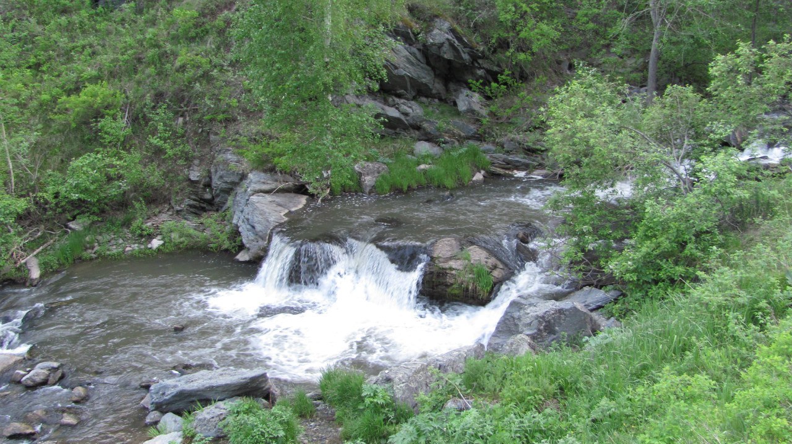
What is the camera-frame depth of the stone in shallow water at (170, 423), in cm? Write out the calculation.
Edges: (156, 425), (183, 425)
Physical span across the view ≈ 35.0 cm
Span in the image = 183 − 156 = 27 px
Focal length ≈ 520 px
Distance = focal length × physical span ÷ span in the image = 520 × 35.0 ÷ 27 = 674.1 cm
